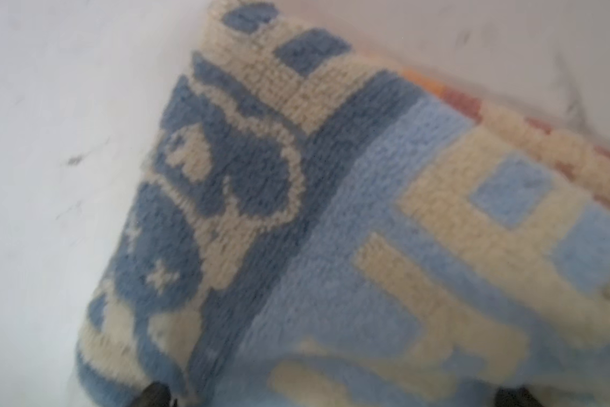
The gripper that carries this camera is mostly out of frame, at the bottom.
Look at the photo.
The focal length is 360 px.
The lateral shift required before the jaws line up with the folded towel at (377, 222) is 0.9 cm to the right.
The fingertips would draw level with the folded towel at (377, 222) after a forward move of 0.7 cm.
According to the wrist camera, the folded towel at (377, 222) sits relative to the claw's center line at 4.7 cm up.
